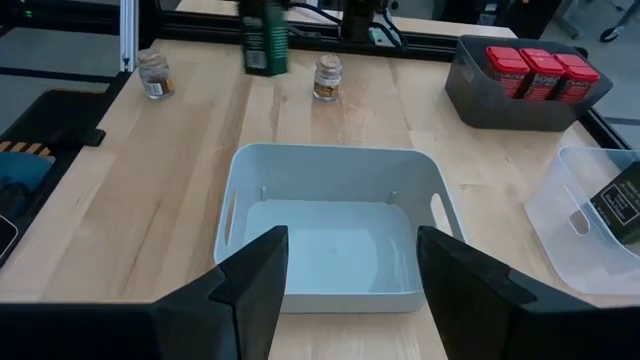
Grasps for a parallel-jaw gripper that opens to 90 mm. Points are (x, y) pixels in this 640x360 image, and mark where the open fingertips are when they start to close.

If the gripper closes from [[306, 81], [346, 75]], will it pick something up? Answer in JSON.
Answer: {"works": true}

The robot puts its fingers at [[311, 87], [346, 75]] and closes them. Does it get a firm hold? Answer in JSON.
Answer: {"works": true}

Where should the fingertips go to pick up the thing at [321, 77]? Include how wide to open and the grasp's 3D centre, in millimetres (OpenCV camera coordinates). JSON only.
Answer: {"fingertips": [[308, 78], [347, 83]], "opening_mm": 59, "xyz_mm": [8, -151, 486]}

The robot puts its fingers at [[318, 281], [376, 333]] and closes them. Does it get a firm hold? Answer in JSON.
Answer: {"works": true}

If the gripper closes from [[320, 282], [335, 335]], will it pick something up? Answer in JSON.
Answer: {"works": true}

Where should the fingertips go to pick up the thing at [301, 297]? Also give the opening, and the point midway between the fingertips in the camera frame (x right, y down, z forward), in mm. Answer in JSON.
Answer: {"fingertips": [[355, 341], [360, 277]], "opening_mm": 54, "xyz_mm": [30, 105, 268]}

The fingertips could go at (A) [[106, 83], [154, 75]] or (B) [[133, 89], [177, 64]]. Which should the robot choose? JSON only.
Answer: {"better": "B", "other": "finger_hits_object"}

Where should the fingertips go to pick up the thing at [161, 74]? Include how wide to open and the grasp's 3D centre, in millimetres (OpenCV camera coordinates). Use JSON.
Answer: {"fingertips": [[132, 80], [178, 72]], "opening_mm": 59, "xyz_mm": [-231, -146, 446]}

